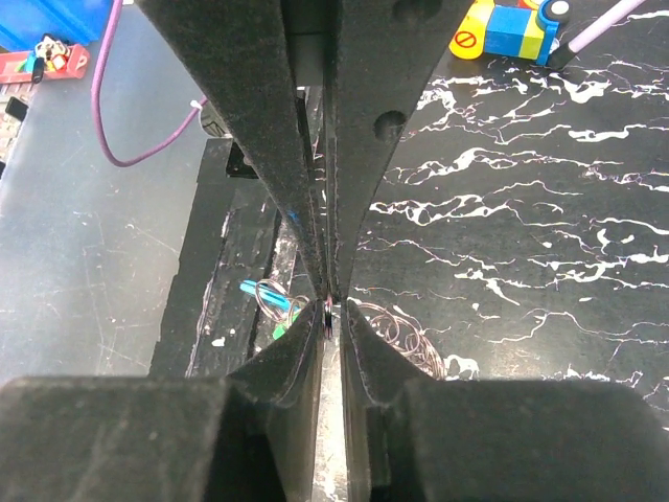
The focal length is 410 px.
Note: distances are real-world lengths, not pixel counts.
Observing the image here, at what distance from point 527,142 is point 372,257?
0.20m

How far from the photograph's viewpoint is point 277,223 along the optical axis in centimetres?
48.9

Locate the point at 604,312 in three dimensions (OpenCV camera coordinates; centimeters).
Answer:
(24.1, 5.1, 36.2)

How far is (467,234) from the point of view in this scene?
0.42 m

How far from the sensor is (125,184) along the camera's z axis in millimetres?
570

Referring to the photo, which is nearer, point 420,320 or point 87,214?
point 420,320

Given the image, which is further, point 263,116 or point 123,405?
point 263,116

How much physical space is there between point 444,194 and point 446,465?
42.5 centimetres

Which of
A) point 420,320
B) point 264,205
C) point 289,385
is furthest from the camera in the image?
point 264,205

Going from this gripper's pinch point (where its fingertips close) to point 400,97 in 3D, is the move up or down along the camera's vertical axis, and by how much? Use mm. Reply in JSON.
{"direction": "up", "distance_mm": 54}

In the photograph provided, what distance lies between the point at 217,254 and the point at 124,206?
0.17 m

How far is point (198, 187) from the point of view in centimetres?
53.2

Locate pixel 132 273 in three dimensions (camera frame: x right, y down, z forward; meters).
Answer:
(-0.260, 0.023, 0.523)

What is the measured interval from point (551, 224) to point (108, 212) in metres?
0.55

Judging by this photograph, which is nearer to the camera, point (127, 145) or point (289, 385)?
point (289, 385)

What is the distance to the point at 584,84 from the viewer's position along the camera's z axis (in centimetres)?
42.7

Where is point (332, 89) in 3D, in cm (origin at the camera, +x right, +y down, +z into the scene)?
(0.0, -3.5, 8.7)

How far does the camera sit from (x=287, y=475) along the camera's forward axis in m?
0.07

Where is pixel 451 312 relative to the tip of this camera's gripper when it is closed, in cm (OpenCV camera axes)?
(11.5, 3.6, 25.0)

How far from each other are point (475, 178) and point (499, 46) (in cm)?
14.8

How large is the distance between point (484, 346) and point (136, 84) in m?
0.61

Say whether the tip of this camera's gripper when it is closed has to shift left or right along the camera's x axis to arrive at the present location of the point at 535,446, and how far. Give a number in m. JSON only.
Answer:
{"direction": "right", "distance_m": 0.016}

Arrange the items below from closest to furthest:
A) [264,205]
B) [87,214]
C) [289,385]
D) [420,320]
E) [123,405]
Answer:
[123,405]
[289,385]
[420,320]
[264,205]
[87,214]

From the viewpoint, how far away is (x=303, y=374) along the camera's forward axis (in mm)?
89

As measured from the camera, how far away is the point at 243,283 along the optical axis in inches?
18.37

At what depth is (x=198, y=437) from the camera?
33mm

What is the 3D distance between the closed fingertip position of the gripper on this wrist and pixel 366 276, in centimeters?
28.7
